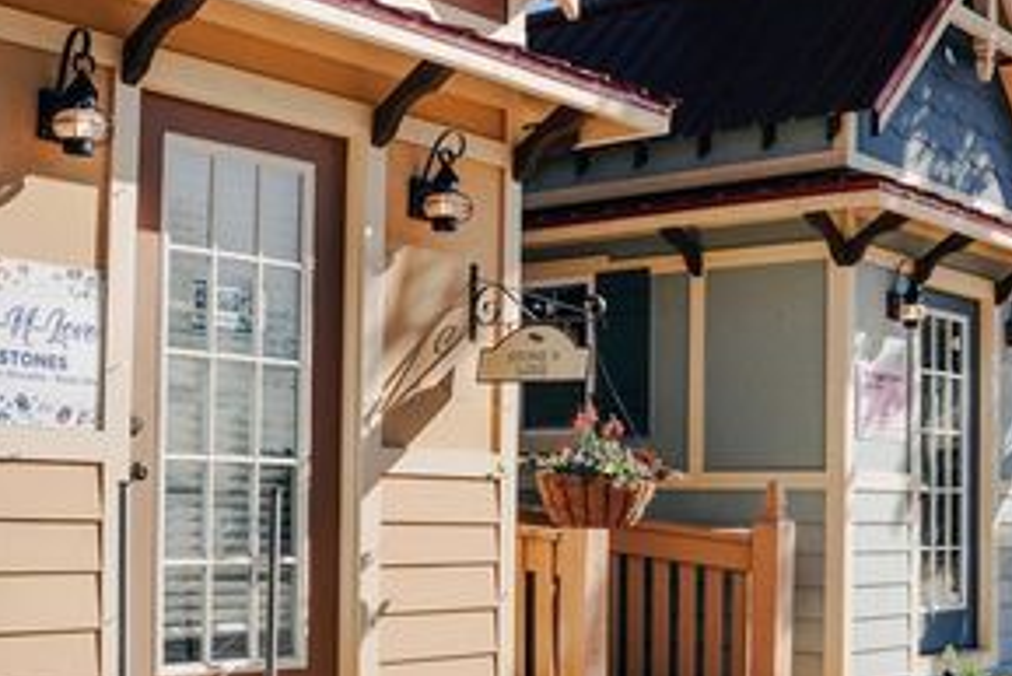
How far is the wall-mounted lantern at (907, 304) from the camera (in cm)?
984.4
